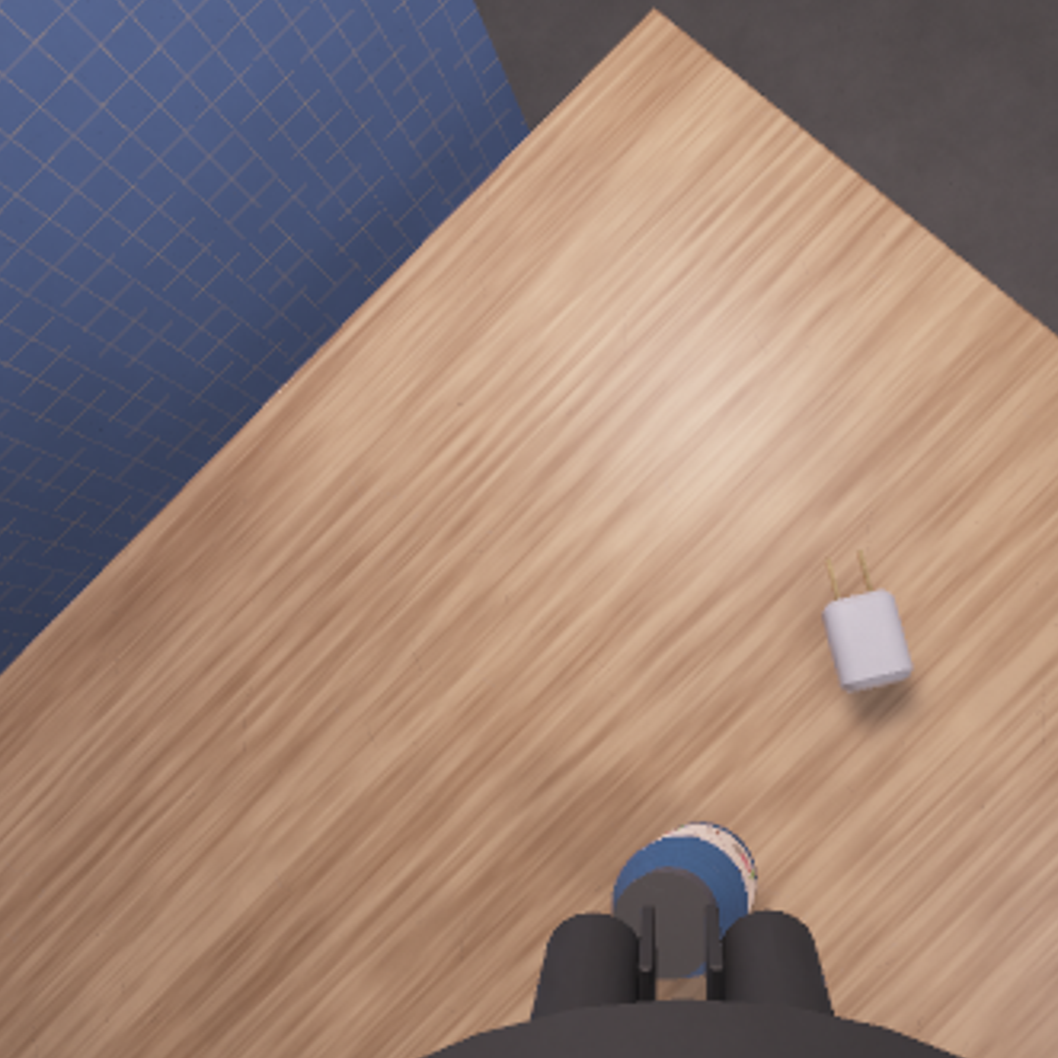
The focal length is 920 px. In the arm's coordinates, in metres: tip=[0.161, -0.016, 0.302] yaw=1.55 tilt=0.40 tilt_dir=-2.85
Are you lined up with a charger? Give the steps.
Charger: at (864, 637)
Going straight down, the gripper lands at: (756, 824)
Error right in the picture ≈ 0.044 m
Error up in the picture ≈ 0.070 m
Picture right, in the arm's axes = (cos(yaw), sin(yaw)) = (cos(1.55), sin(1.55)) = (0.021, 1.000)
Picture up, in the arm's axes = (-sin(yaw), cos(yaw)) = (-1.000, 0.021)
Move = error right * picture right + error up * picture up = 0.044 * (0.021, 1.000) + 0.070 * (-1.000, 0.021) = (-0.069, 0.045) m
Goal = tip + move = (0.161, -0.016) + (-0.069, 0.045) = (0.092, 0.029) m
Length of the move = sqrt((-0.069)^2 + 0.045^2) = 0.082 m
Lined up (within 0.02 m)? 0.082 >= 0.02, so no
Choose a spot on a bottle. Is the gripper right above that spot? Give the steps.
Bottle: at (685, 893)
Going straight down, the gripper lands at: (756, 824)
Error right in the picture ≈ -0.016 m
Error up in the picture ≈ -0.011 m
Picture right, in the arm's axes = (cos(yaw), sin(yaw)) = (cos(1.55), sin(1.55)) = (0.021, 1.000)
Picture up, in the arm's axes = (-sin(yaw), cos(yaw)) = (-1.000, 0.021)
Move = error right * picture right + error up * picture up = -0.016 * (0.021, 1.000) + (-0.011) * (-1.000, 0.021) = (0.011, -0.016) m
Goal = tip + move = (0.161, -0.016) + (0.011, -0.016) = (0.172, -0.032) m
Length of the move = sqrt(0.011^2 + (-0.016)^2) = 0.019 m
Lined up (within 0.02 m)? 0.019 < 0.02, so yes
